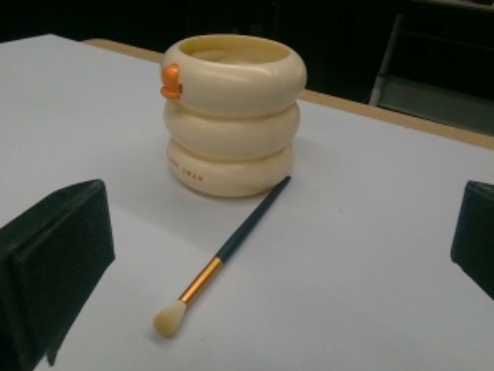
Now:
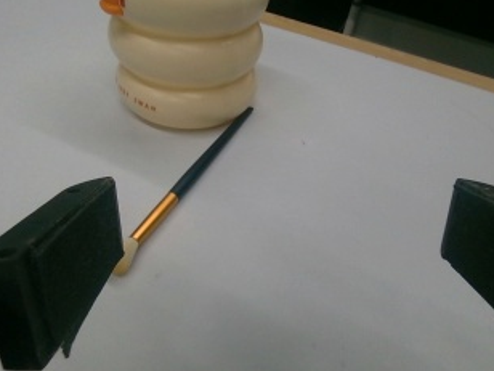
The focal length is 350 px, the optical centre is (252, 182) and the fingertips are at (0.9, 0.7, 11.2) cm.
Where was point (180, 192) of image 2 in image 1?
[225, 257]
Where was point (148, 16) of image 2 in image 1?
[200, 100]
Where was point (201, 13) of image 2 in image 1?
[247, 97]
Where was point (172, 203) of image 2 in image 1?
[217, 267]
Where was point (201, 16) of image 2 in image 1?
[247, 100]
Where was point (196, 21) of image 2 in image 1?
[242, 104]
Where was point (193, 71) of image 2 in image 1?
[238, 145]
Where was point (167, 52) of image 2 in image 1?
[215, 129]
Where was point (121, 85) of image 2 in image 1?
[172, 158]
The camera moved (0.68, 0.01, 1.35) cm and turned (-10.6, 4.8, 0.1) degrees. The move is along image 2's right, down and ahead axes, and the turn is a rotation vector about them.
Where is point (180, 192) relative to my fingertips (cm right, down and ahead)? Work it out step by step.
Match in image 1: (225, 257)
Lens distortion: small
Corrected for the turn = (225, 257) rotated by (10.6, -4.8, -0.1) degrees = (196, 192)
Shift in x = 196 - 180 = 16 px
Pixels from centre = 196 - 252 = -56 px
Depth = (focal length × move right - pixels from centre × move ahead) / shift = (350 × 0.68 - (-56) × 1.35) / 16 = (238 - (-75.6)) / 16 = 313.6 / 16 = 19.6 cm
Right of the camera = (x - centre x) × depth / focal length = (180 - 252) × 19.6 / 350 = -4.0 cm
Down from the camera = (y - centre y) × depth / focal length = (192 - 182) × 19.6 / 350 = 0.6 cm
From the fingertips = (right, down, depth) - fingertips = (-4.0, 0.6, 19.6) - (0.9, 0.7, 11.2) = (-4.9, -0.1, 8.4) cm
Between the fingers? no
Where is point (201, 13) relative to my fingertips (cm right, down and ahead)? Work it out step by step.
Match in image 1: (247, 97)
Lens distortion: small
Corrected for the turn = (247, 97) rotated by (10.6, -4.8, -0.1) degrees = (216, 24)
Shift in x = 216 - 201 = 15 px
Pixels from centre = 216 - 252 = -36 px
Depth = (focal length × move right - pixels from centre × move ahead) / shift = (350 × 0.68 - (-36) × 1.35) / 15 = (238 - (-48.6)) / 15 = 286.6 / 15 = 19.1 cm
Right of the camera = (x - centre x) × depth / focal length = (201 - 252) × 19.1 / 350 = -2.8 cm
Down from the camera = (y - centre y) × depth / focal length = (13 - 182) × 19.1 / 350 = -9.2 cm
From the fingertips = (right, down, depth) - fingertips = (-2.8, -9.2, 19.1) - (0.9, 0.7, 11.2) = (-3.7, -9.9, 7.9) cm
Between the fingers? no
